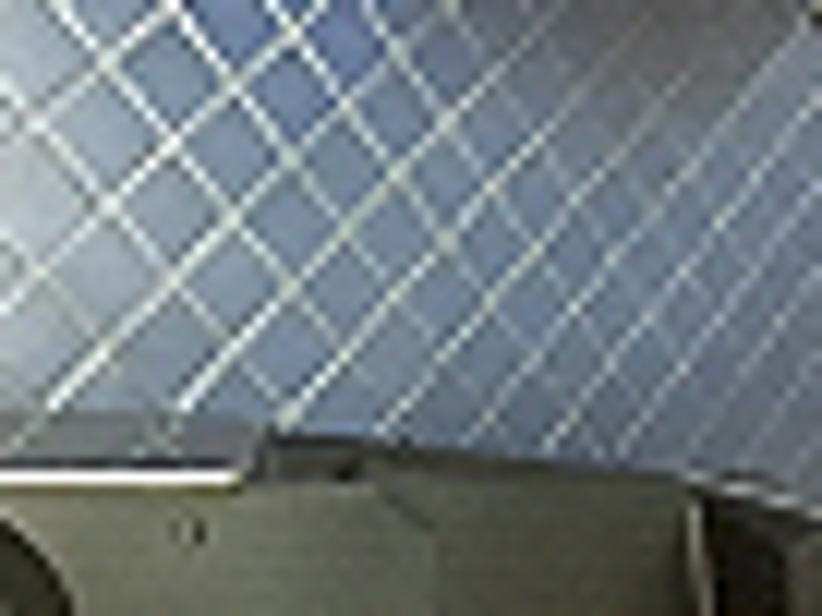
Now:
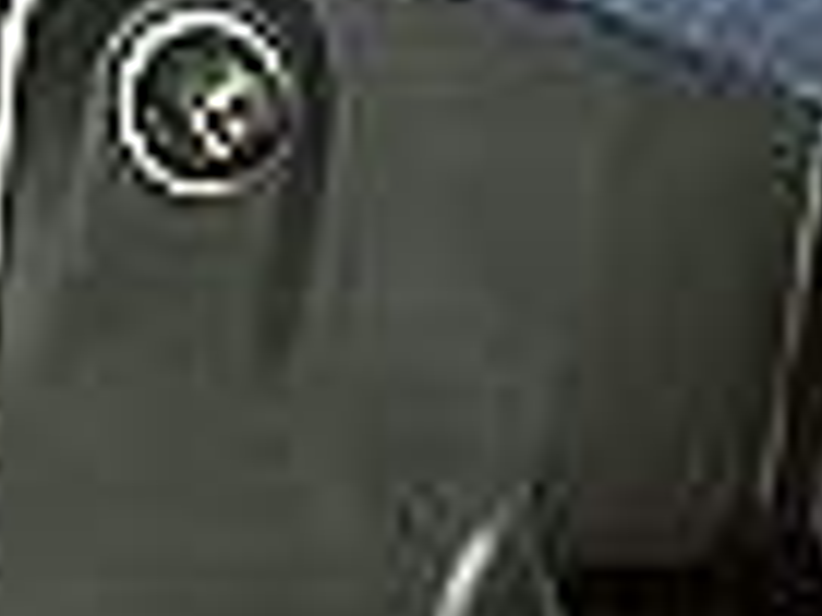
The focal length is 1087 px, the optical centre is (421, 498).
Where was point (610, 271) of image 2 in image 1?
out of view
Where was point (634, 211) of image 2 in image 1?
out of view
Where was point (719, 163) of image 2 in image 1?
[588, 577]
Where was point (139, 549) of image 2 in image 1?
out of view
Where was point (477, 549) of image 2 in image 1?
out of view
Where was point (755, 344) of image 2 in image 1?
out of view
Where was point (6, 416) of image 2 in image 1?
out of view
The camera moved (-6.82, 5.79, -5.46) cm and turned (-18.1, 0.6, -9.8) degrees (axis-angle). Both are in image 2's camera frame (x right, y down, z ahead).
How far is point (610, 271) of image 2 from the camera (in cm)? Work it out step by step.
In image 1: out of view, so can't triangulate
Depth ≈ 48.8 cm
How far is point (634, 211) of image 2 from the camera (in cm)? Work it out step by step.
In image 1: out of view, so can't triangulate
Depth ≈ 48.8 cm
